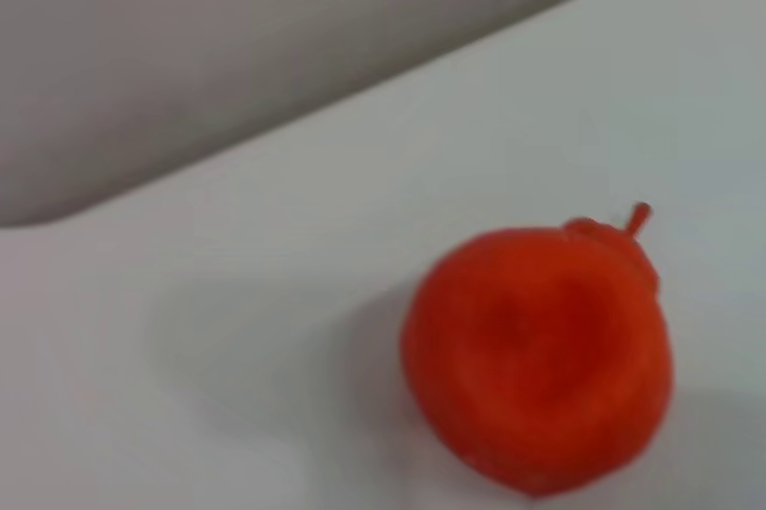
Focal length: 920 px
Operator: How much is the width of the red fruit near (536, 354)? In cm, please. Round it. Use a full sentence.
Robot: From the image, the width of the red fruit near (536, 354) is estimated at 8 centimetres.
